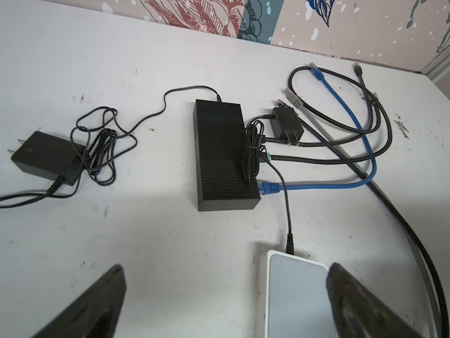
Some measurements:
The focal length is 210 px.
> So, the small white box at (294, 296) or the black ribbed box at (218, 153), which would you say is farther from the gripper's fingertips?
black ribbed box
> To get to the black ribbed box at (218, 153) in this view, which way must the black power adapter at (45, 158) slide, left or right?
right
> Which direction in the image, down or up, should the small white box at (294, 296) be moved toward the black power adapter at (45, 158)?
up
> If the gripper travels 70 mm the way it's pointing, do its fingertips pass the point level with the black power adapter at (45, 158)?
No
